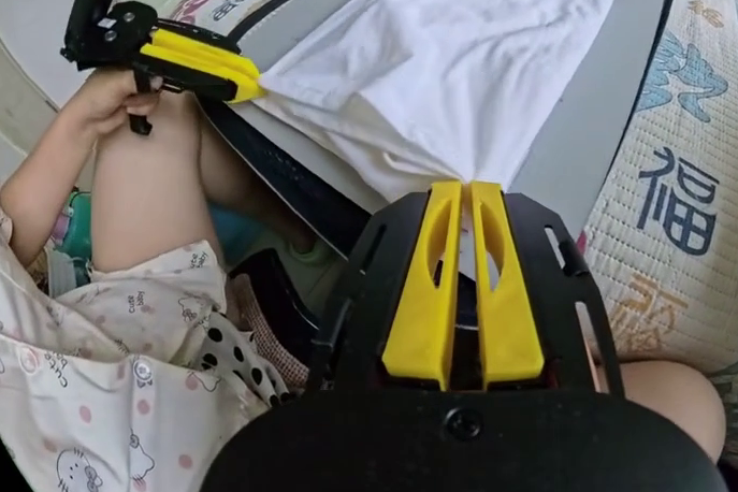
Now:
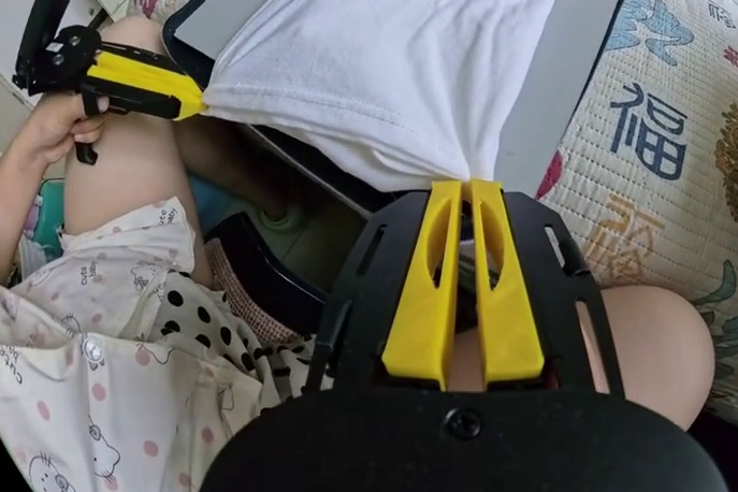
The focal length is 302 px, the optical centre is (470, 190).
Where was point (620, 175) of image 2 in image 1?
[645, 253]
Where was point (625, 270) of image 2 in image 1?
[644, 345]
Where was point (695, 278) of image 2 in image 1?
[715, 353]
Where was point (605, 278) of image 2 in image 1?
[623, 352]
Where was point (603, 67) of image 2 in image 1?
[633, 130]
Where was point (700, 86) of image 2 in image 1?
[734, 143]
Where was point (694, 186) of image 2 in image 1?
[721, 259]
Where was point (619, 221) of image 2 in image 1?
[641, 301]
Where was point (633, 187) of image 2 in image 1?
[657, 265]
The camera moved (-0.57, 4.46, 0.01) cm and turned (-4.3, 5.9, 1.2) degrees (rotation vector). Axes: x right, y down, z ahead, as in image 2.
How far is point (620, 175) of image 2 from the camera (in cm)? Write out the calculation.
Same point in image 1: (645, 253)
Lens distortion: too large to triangulate
Depth: about 24.1 cm
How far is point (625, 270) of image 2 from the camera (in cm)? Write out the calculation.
Same point in image 1: (644, 345)
Lens distortion: too large to triangulate
Depth: about 23.8 cm
